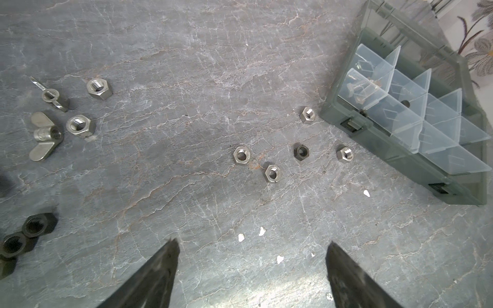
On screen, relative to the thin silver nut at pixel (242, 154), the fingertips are lower.
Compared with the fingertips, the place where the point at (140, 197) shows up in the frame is higher.
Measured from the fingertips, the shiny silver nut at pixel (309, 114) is 25.9 centimeters away.
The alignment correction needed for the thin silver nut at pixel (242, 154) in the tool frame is 1.2 centimeters left and 3.1 centimeters down.
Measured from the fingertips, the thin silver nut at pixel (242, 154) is 17.2 centimeters away.
